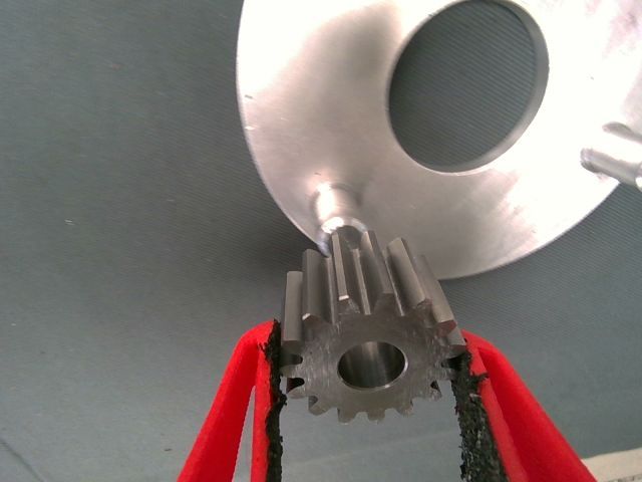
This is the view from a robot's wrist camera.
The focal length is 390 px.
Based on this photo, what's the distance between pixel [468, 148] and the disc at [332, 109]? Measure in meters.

About 0.050 meters, straight-line.

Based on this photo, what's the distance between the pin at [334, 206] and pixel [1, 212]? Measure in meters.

About 0.111 meters, straight-line.

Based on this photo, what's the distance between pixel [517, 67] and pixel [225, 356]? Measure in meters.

About 0.155 meters, straight-line.

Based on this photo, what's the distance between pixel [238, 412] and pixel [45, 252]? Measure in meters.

About 0.109 meters, straight-line.

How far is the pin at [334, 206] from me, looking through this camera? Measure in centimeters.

Looks like 12.0 centimeters.

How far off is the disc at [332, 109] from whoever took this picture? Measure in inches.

Somewhere near 4.5 inches.

